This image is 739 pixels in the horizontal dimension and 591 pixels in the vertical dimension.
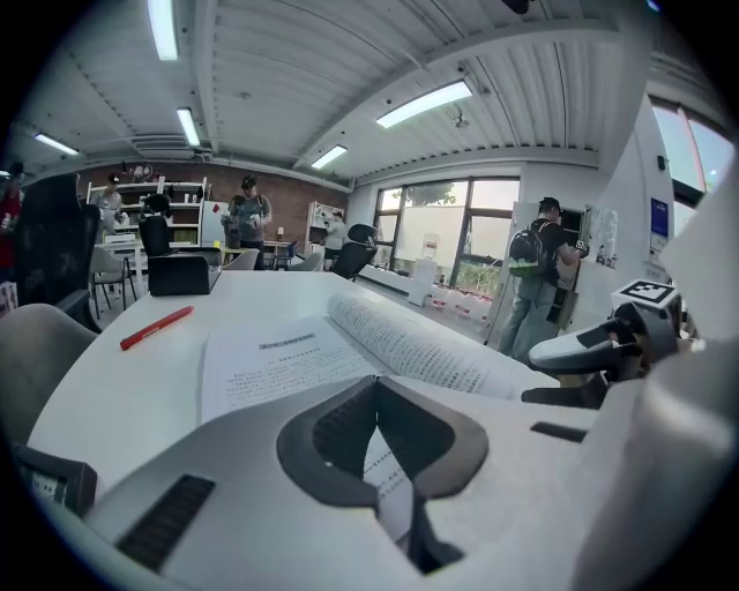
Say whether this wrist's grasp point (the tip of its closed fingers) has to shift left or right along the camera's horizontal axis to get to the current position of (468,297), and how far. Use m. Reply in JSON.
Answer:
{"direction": "right", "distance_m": 1.441}

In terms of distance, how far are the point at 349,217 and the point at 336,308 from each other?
5108 mm

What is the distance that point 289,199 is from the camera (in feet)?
12.33

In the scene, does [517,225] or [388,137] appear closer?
[517,225]

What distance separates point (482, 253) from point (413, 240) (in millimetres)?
1489

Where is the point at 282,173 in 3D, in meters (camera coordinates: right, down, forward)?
(-2.159, -2.846, 3.422)

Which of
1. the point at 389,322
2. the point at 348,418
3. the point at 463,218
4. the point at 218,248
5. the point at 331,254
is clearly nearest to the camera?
the point at 348,418

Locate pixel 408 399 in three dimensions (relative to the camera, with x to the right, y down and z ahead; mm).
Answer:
(17, 52, 74)

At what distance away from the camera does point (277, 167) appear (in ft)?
10.62

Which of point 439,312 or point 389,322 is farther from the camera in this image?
point 439,312

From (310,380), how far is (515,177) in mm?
3773

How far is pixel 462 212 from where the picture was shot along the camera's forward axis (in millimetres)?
2932

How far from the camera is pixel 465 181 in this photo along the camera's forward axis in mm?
2783

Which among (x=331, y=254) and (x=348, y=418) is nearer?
(x=348, y=418)

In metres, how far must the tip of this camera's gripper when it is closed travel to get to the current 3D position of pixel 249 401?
0.11

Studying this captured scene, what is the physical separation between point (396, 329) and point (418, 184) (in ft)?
14.18

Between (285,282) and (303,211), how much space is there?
4390 millimetres

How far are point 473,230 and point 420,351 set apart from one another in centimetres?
346.1

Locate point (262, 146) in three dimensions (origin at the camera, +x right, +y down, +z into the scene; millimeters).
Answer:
(-2261, -3021, 2590)

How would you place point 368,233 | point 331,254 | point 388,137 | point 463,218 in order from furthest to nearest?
point 331,254
point 463,218
point 388,137
point 368,233

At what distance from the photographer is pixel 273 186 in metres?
3.44

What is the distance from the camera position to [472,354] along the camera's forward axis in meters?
0.15

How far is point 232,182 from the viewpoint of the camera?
2.82 m

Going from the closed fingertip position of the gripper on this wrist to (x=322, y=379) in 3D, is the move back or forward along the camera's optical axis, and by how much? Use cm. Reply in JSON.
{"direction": "forward", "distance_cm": 4.3}

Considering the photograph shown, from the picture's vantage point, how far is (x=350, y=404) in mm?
73

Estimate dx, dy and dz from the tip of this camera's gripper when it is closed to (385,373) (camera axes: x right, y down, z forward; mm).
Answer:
(6, 33, 64)

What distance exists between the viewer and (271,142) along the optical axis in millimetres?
2525
